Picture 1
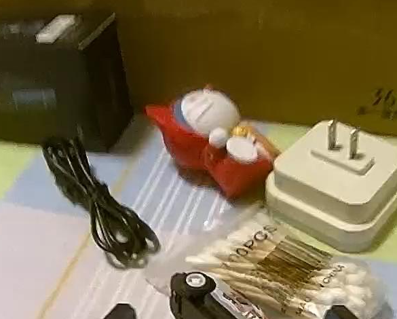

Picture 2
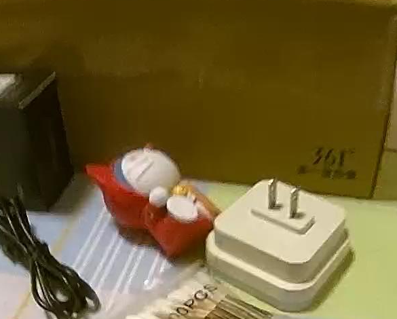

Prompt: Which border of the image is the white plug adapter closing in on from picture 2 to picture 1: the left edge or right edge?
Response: Right edge.

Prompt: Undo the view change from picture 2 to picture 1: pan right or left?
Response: Right.

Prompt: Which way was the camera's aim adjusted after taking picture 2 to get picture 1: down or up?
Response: Down.

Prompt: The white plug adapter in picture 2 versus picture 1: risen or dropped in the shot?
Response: Dropped.

